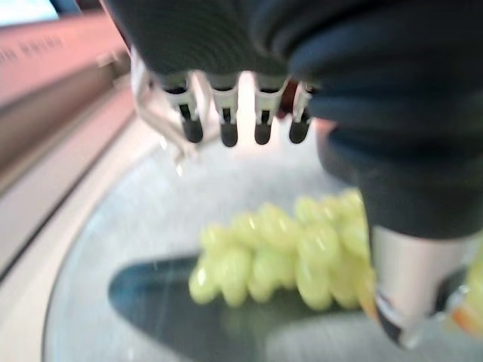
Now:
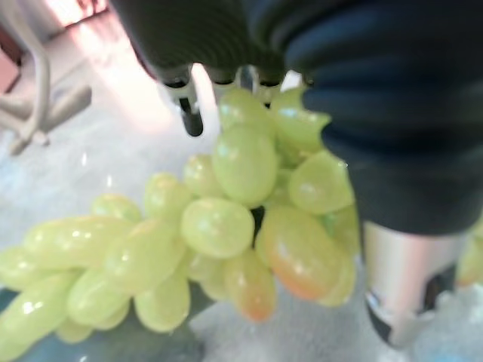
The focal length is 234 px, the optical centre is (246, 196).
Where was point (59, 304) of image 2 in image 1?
[234, 262]
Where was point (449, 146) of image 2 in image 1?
on the gripper
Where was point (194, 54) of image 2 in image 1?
on the gripper
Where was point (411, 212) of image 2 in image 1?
on the gripper
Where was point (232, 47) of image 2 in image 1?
on the gripper
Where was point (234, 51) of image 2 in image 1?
on the gripper
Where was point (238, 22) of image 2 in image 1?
on the gripper
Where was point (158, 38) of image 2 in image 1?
on the gripper
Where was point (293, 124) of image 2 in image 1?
hidden
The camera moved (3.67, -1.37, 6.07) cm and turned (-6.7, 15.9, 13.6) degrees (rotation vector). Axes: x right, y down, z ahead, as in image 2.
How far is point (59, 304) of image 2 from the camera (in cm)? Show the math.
In image 1: (234, 262)
Lens distortion: small
Without the rotation = (234, 262) rotated by (6.7, -15.9, -13.6) degrees = (181, 244)
Parallax in x = 181 − 59 = 122 px
Pixels from centre = 181 − 246 = -65 px
Depth = (focal length × move right − pixels from centre × move ahead) ÷ parallax = (234 × 3.67 − (-65) × 6.07) ÷ 122 = (858.78 − (-394.55)) ÷ 122 = 1253.33 ÷ 122 = 10.3 cm
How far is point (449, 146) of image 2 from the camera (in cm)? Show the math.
In image 1: it moves with the camera, so can't triangulate
Estimated depth ≈ 4.3 cm
